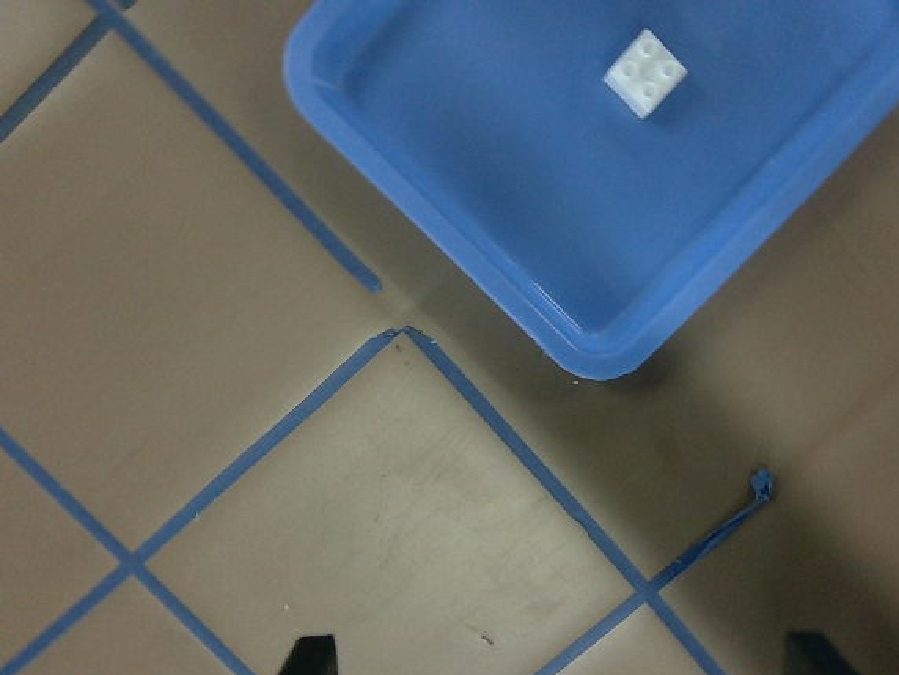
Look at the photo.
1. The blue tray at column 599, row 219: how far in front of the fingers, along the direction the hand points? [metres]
Something like 0.304m.
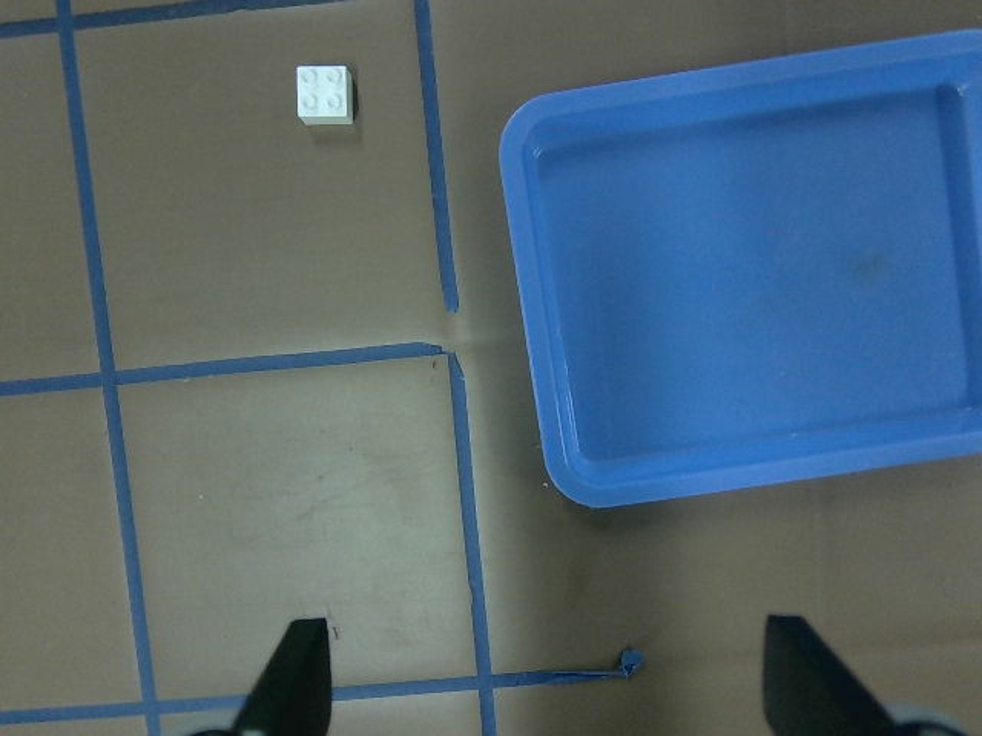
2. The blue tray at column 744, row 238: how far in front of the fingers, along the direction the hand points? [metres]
Something like 0.333m.
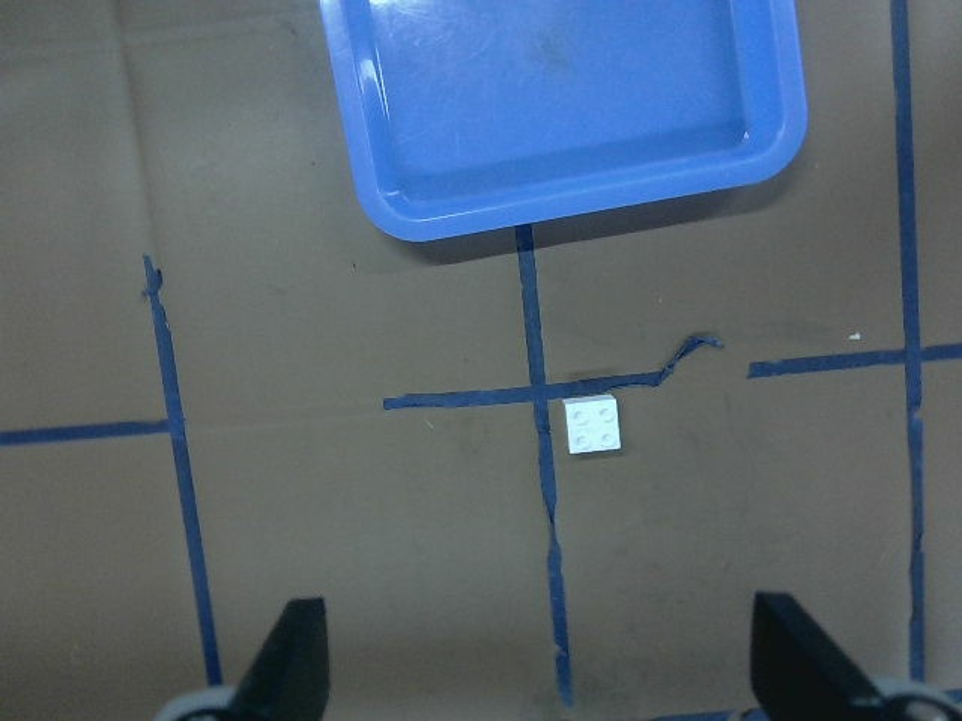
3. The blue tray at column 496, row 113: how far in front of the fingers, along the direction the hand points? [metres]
Something like 0.290m.
